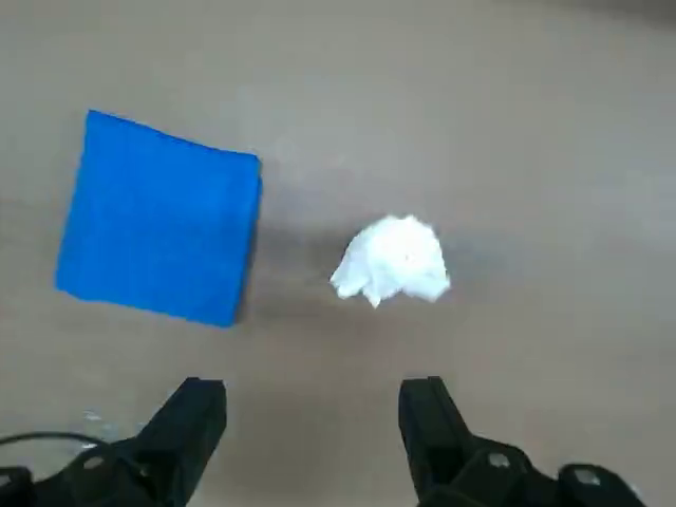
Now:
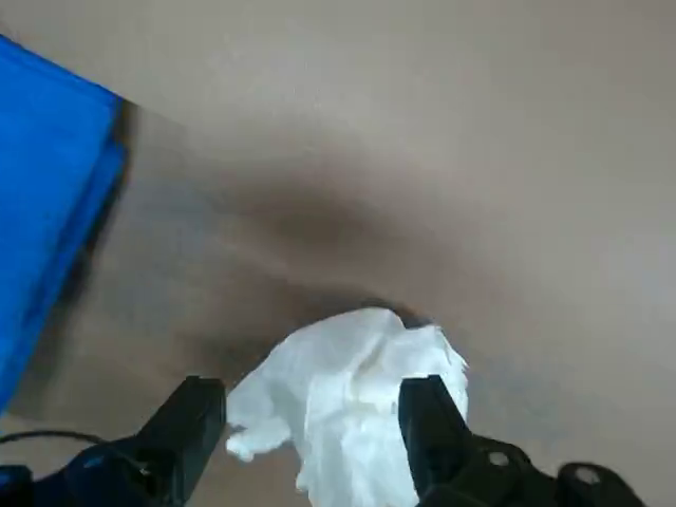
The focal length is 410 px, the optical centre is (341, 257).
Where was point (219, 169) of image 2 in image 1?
[302, 176]
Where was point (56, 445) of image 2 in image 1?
[256, 329]
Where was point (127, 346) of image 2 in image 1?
[279, 269]
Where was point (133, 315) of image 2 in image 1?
[279, 253]
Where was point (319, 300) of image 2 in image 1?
[360, 223]
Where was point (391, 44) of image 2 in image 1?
[360, 104]
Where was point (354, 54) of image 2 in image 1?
[346, 112]
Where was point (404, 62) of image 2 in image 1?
[367, 109]
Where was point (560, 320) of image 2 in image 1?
[475, 202]
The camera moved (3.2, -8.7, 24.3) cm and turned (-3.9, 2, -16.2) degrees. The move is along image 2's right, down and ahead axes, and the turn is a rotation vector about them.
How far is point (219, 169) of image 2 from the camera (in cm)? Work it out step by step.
Match in image 1: (302, 176)
Lens distortion: small
With the camera's turn undone = (302, 176) rotated by (3.9, -2, 16.2) degrees = (316, 137)
Parallax in x = 316 - 219 = 97 px
Pixels from centre = 316 - 341 = -25 px
Depth = (focal length * move right - pixels from centre * move ahead) / parallax = (410 * 3.2 - (-25) * 24.3) / 97 = (1312 - (-607.5)) / 97 = 1919.5 / 97 = 19.8 cm
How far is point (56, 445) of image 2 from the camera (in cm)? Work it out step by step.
Match in image 1: (256, 329)
Lens distortion: small
With the camera's turn undone = (256, 329) rotated by (3.9, -2, 16.2) degrees = (229, 273)
Parallax in x = 229 - 56 = 173 px
Pixels from centre = 229 - 341 = -112 px
Depth = (focal length * move right - pixels from centre * move ahead) / parallax = (410 * 3.2 - (-112) * 24.3) / 173 = (1312 - (-2721.6)) / 173 = 4033.6 / 173 = 23.3 cm
